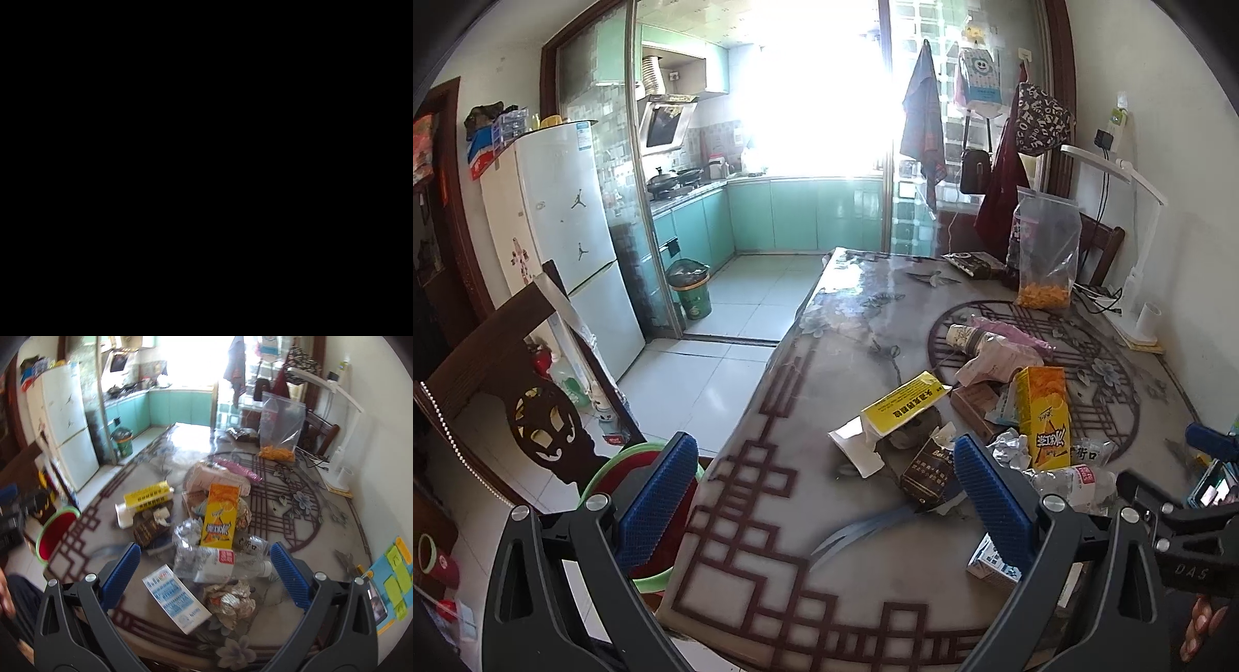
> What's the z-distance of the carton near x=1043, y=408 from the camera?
29.2 centimetres
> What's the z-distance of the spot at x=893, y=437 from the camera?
36.6 centimetres
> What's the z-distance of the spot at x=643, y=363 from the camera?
167.3 centimetres
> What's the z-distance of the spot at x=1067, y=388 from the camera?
40.2 centimetres
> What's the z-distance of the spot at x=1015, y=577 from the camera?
18.2 centimetres
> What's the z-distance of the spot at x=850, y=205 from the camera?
251.8 centimetres
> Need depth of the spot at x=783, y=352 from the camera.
50.3 centimetres
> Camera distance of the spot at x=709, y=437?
126.9 centimetres
